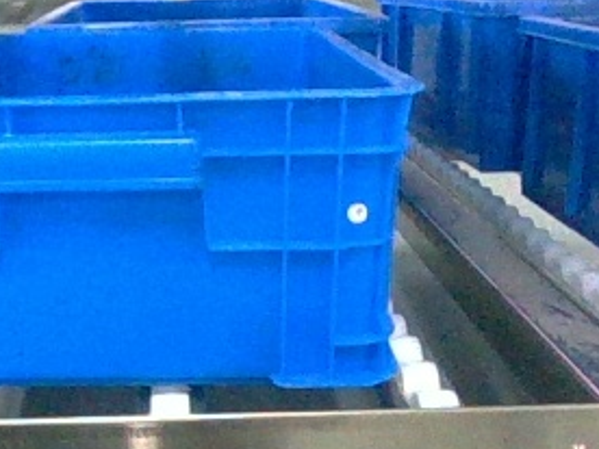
Operator: From where this photo was taken, how far away is the spot at pixel 183,109 (centimetres)?
Robot: 41.2 cm
Operator: Quick one: depth of the spot at pixel 361,27 (centimetres)?
Robot: 86.0 cm
Operator: Can you see whether the spot at pixel 472,133 or the spot at pixel 278,239 is farther from the camera?
Robot: The spot at pixel 472,133
Operator: Tell me the distance from the camera to the spot at pixel 116,348. Use centimetres.
Robot: 45.2 cm
